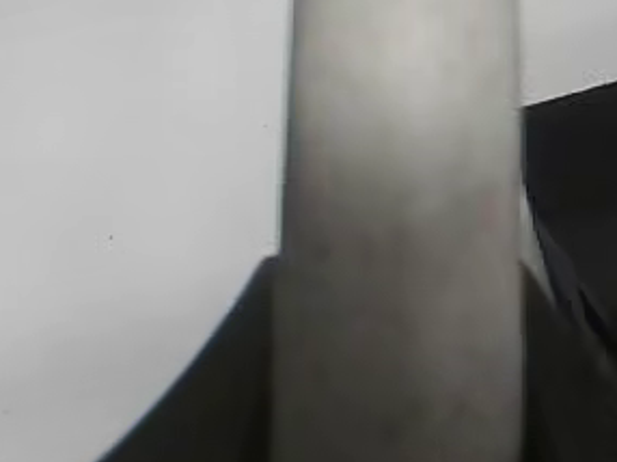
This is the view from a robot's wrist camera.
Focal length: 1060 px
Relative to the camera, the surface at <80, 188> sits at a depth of 33.0 cm.
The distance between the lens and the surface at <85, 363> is 34.0 cm.
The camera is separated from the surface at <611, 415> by 8.5 cm.
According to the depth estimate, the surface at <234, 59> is 31.7 cm from the camera.
